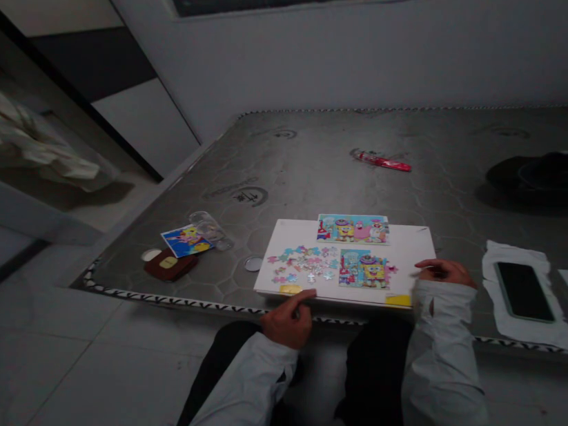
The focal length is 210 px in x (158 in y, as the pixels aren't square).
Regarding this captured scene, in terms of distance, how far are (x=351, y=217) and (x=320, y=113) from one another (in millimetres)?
1121

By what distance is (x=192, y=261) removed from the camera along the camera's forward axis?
23.43 inches

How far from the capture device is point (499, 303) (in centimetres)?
39.9

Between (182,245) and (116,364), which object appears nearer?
(182,245)

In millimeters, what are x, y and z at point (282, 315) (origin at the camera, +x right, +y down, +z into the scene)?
(-2, 213, 319)

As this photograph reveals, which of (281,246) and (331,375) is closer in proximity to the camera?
(281,246)

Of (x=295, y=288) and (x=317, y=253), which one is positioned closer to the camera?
(x=295, y=288)

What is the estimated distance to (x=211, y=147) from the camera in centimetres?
115.3

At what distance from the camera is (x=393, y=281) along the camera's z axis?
1.190 ft

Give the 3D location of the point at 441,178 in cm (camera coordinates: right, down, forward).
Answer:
(57.0, -16.3, 73.8)

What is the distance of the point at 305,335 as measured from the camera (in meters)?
0.319

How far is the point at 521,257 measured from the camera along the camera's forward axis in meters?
0.460

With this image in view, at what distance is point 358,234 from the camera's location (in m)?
0.451

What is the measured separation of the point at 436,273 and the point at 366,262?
120 mm

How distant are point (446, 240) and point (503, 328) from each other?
27.4cm

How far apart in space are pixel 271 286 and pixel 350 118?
1.254 metres

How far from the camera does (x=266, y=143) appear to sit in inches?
43.19

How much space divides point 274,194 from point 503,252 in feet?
2.297

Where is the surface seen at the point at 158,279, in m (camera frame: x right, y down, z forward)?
(-0.332, 0.235, 0.586)

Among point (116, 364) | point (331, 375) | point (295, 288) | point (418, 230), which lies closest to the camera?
point (295, 288)

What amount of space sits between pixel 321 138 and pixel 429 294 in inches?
40.03

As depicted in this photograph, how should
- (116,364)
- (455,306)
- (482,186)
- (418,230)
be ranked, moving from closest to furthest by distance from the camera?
(455,306) → (418,230) → (482,186) → (116,364)

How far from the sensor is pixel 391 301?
34.3cm
